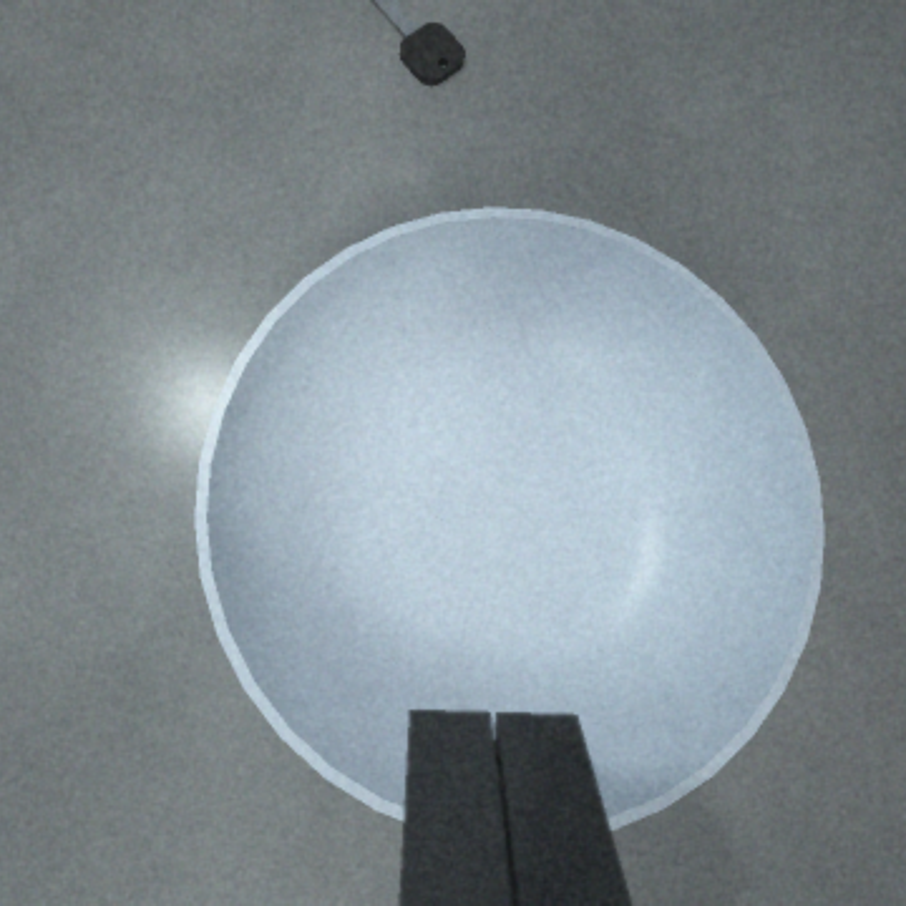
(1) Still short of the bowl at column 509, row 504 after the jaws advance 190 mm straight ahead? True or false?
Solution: false
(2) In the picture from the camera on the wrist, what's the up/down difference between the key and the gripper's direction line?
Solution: up: 133 mm
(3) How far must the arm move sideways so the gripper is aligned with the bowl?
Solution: right: 16 mm
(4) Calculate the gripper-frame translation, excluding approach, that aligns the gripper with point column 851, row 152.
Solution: right: 151 mm; up: 97 mm
